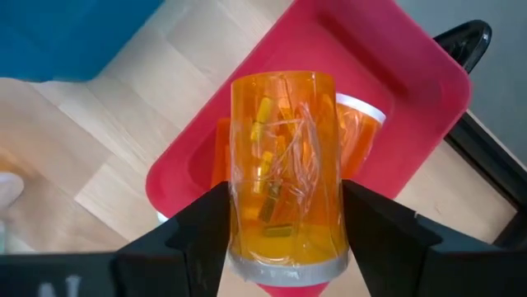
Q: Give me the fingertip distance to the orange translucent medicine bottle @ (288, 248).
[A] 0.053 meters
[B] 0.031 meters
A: B
